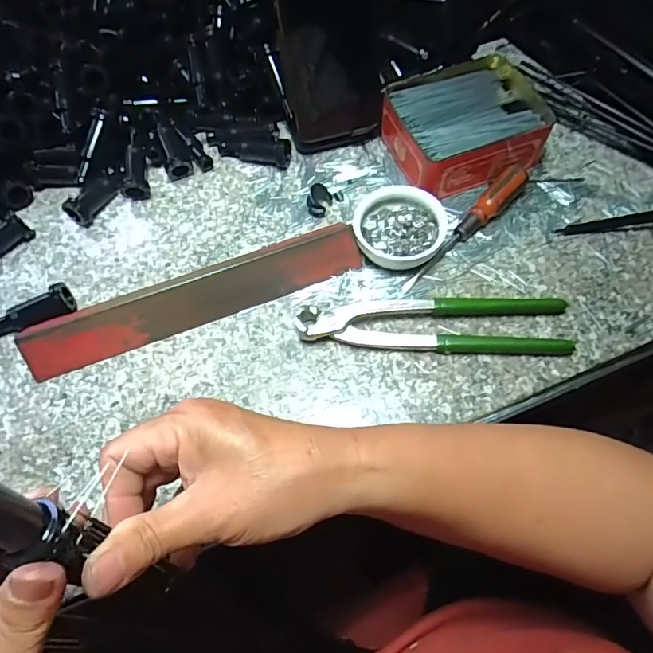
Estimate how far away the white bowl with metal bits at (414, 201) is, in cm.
39.9
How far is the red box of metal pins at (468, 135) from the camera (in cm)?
43.6
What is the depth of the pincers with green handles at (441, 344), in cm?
37.1
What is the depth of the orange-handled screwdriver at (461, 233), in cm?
39.8
